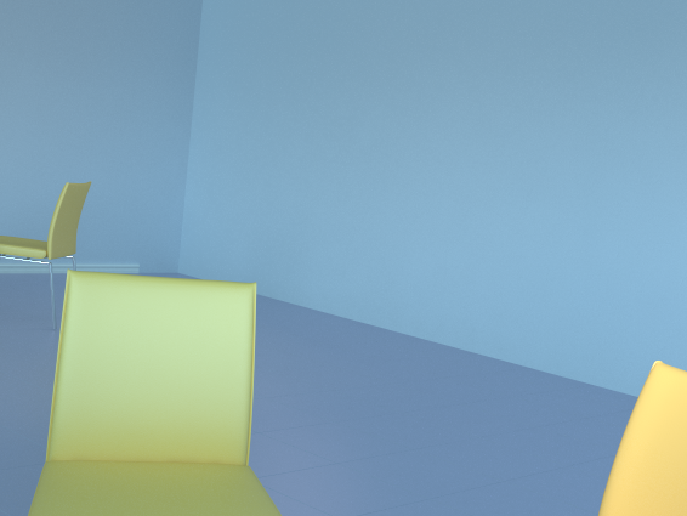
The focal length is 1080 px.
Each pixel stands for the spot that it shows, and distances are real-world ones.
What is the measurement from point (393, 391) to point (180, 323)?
8.56 feet

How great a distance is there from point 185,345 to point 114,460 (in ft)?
0.79

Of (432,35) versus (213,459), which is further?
(432,35)

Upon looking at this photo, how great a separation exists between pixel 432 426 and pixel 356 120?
285 centimetres

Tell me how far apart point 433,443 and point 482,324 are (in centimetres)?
197

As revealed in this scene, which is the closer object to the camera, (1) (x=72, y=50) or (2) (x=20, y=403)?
(2) (x=20, y=403)

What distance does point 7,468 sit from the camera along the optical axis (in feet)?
10.0

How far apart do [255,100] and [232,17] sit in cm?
66

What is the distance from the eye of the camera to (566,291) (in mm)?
5221

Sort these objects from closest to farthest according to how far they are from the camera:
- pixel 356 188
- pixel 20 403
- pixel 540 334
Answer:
pixel 20 403 < pixel 540 334 < pixel 356 188

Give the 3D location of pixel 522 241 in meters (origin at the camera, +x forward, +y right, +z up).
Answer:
(5.44, 0.91, 0.09)

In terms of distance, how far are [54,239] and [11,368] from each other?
3.33 ft

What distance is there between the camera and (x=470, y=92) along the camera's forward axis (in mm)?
5720

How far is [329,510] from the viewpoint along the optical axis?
2.93 m

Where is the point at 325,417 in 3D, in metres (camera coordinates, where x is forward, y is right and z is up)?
(3.97, -0.06, -0.58)

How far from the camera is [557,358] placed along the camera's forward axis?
5.26m

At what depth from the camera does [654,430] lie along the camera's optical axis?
152 cm

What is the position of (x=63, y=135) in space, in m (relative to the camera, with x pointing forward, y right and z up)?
(7.09, -1.81, 0.80)

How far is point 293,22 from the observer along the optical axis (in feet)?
22.6

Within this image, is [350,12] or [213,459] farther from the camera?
[350,12]

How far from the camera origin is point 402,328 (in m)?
6.09

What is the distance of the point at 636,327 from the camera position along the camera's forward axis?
491cm

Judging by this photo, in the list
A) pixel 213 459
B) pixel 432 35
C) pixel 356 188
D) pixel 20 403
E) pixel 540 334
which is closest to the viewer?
pixel 213 459
